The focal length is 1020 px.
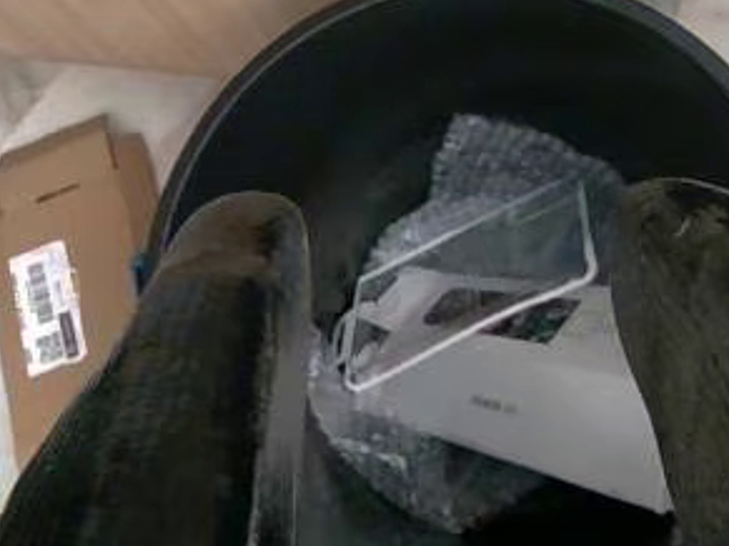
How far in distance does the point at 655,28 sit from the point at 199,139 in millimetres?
235

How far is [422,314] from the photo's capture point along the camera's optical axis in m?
0.578

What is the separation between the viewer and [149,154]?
0.788 m

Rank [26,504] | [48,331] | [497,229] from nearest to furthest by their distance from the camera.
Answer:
[26,504] → [497,229] → [48,331]

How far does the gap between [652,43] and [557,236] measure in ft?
0.519

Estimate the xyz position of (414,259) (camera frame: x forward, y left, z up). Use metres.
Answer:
(0.614, -0.029, 0.010)

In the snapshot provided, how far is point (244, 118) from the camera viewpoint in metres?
0.540

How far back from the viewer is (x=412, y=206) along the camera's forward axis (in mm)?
634

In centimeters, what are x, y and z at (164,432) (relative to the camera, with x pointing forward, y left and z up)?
(6.2, 1.2, -0.9)

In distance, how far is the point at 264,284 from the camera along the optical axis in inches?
2.93

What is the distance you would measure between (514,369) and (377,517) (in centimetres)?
12.7

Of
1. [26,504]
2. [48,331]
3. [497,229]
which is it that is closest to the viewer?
[26,504]

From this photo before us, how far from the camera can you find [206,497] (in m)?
0.060

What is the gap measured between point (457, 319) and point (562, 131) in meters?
0.139

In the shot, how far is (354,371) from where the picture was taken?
598 millimetres

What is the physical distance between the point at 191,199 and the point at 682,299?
46.7 centimetres

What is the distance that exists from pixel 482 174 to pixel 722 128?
7.47 inches

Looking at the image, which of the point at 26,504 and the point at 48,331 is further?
the point at 48,331

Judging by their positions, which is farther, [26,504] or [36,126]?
[36,126]

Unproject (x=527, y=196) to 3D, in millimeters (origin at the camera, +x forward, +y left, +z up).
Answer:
(602, -96, 47)

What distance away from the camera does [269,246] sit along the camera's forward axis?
0.266 feet

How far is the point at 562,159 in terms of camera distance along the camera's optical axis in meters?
0.602
